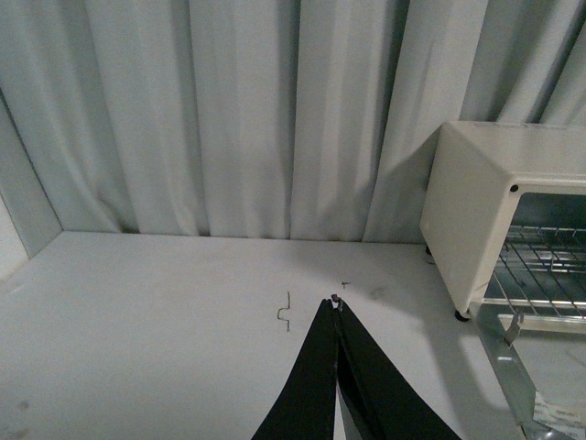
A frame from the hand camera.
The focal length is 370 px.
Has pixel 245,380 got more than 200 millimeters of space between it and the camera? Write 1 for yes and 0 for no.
1
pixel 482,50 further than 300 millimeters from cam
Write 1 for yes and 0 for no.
1
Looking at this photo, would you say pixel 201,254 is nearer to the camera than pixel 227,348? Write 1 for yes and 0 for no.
0
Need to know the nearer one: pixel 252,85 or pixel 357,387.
pixel 357,387
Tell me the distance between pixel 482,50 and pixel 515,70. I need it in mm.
53
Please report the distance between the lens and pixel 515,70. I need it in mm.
454
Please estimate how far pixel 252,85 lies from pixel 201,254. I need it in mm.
260
